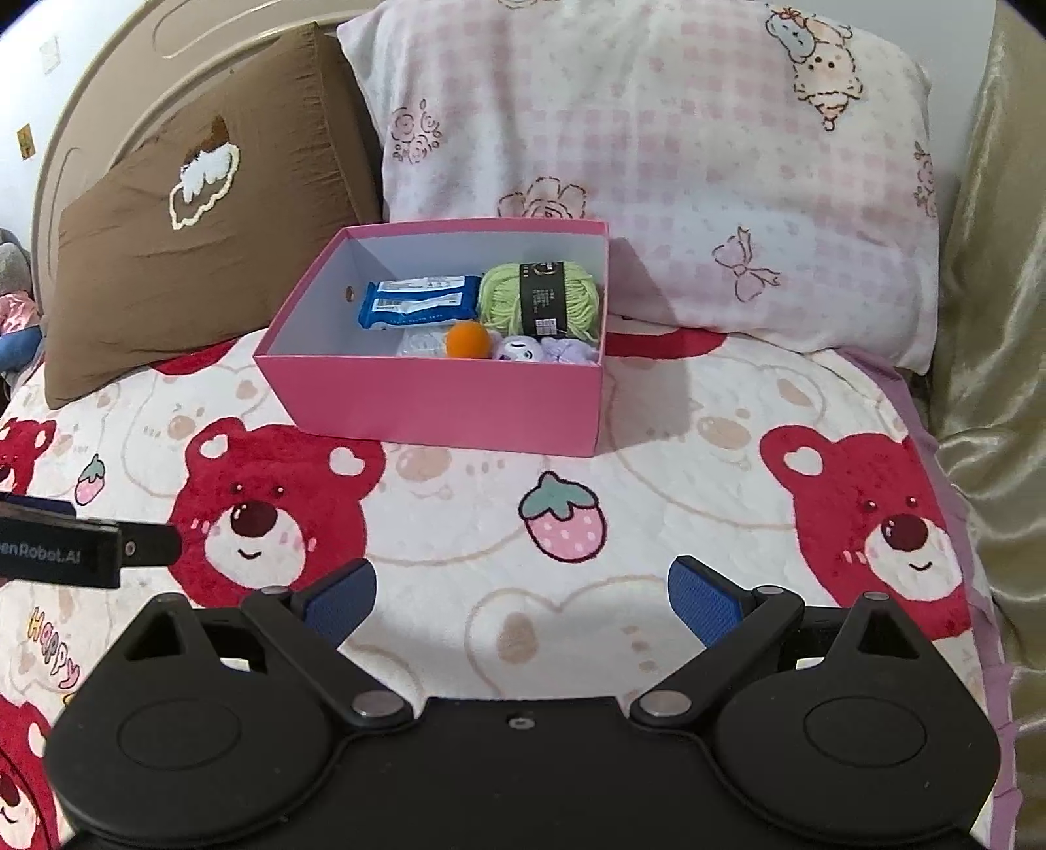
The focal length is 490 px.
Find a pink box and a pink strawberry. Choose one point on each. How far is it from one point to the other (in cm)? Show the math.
Pink box: pixel (339, 379), depth ≈ 36.4 cm
Pink strawberry: pixel (561, 512), depth ≈ 37.7 cm
Offset across the image ≈ 20.3 cm
Depth offset = 37.7 − 36.4 = 1.3 cm
Total distance = √(offset across the image² + depth offset²) = √(20.3² + 1.3²) = 20.3 cm
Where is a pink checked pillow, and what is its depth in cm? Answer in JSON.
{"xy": [750, 146], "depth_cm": 36.2}
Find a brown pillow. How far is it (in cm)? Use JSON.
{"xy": [183, 252], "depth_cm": 47.0}
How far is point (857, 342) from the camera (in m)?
0.417
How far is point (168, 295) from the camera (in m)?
0.488
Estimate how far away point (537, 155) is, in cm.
42.6
